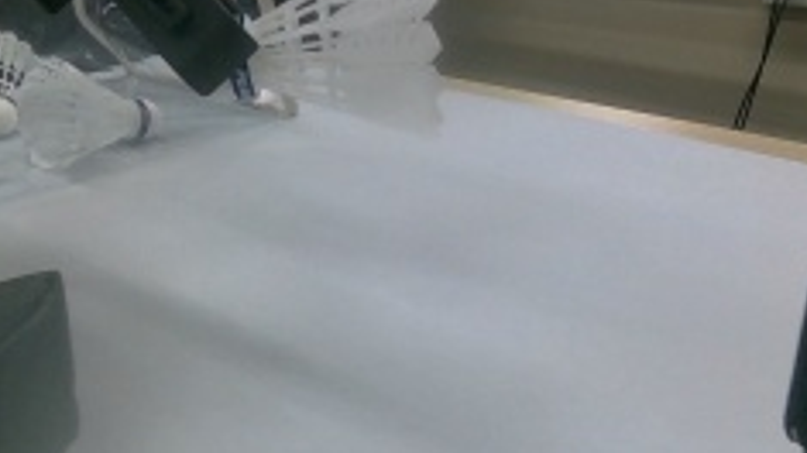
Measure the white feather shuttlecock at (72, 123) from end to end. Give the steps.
Actual size ≈ 6.4 cm
Opposite edges: (14, 96), (113, 143)
Size in the image = sqrt((113 - 14)^2 + (143 - 96)^2) = 110 px
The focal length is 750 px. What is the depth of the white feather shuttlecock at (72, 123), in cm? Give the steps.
Distance = focal length * actual size / size in the image = 750 * 6.4 / 110 = 43.6 cm
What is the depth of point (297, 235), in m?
0.345
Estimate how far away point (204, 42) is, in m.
0.217
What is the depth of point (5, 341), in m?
0.070
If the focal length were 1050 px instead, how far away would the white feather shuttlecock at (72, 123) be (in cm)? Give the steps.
Distance = focal length * actual size / size in the image = 1050 * 6.4 / 110 = 61.1 cm
